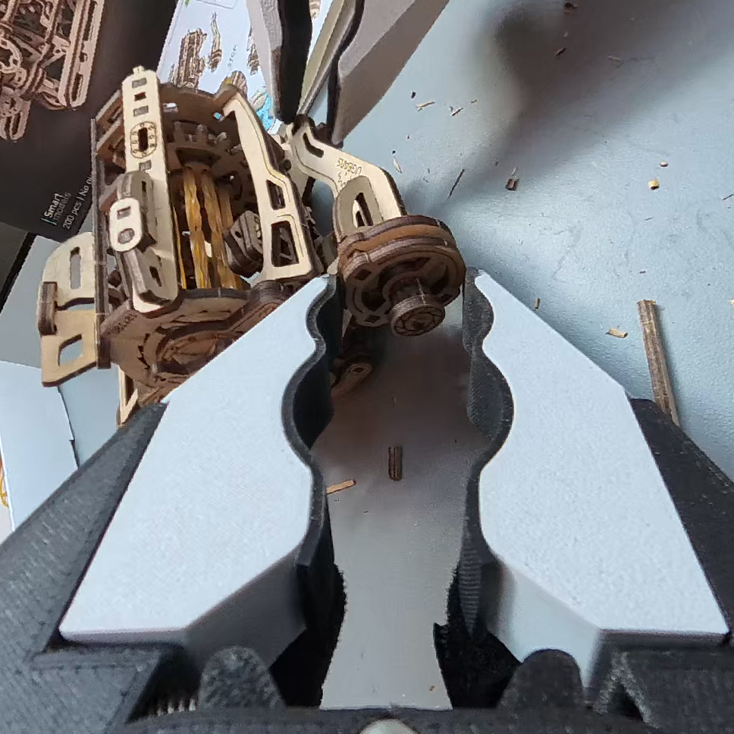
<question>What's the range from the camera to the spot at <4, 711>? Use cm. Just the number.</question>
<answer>6.2</answer>
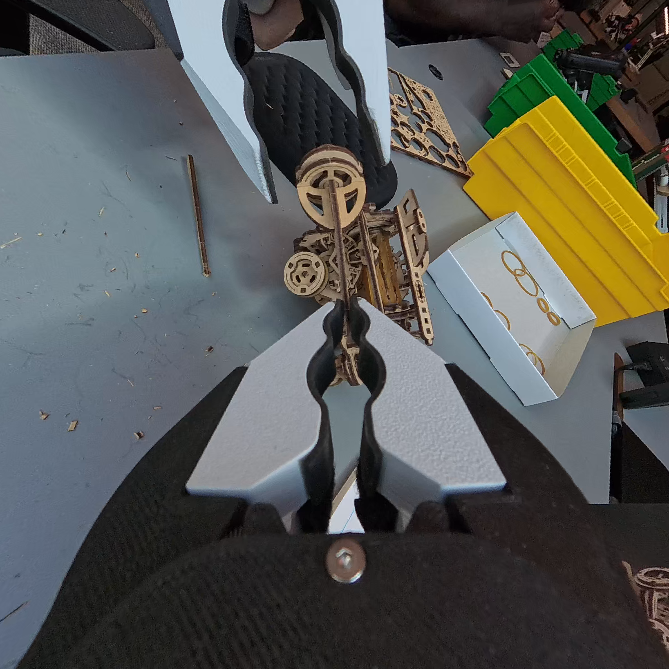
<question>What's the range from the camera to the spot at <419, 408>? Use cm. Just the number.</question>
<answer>8.1</answer>
